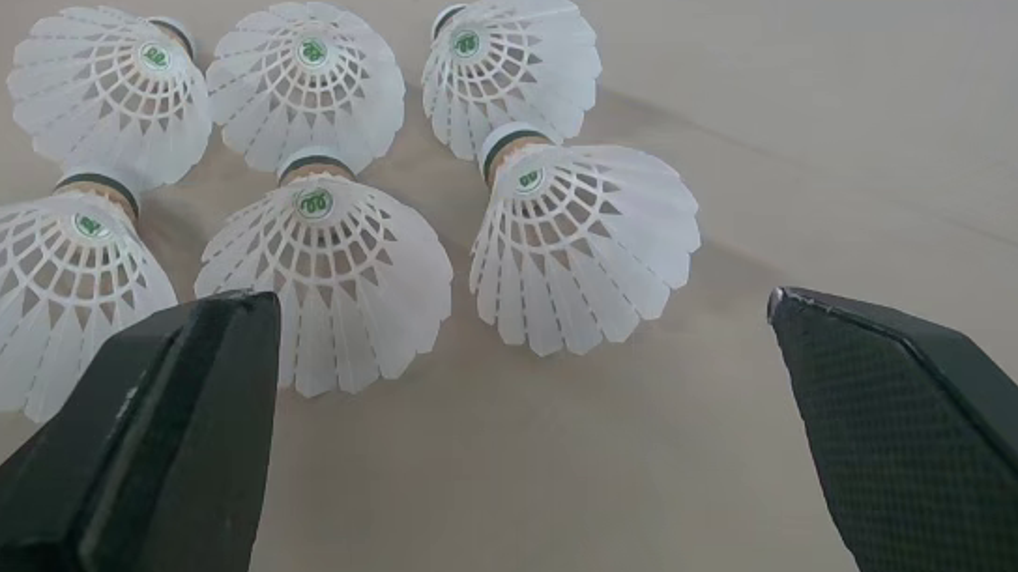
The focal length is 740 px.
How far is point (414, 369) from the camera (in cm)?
19.3
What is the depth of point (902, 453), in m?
0.073
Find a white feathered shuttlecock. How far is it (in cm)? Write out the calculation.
Location: (105, 83)
Edges: (15, 67), (210, 119)
Apparent size = √((210 - 15)² + (119 - 67)²) = 202 px
True size ≈ 6.2 cm
Distance = focal length × true size / apparent size = 740 × 6.2 / 202 = 22.7 cm
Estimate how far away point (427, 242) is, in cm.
19.4
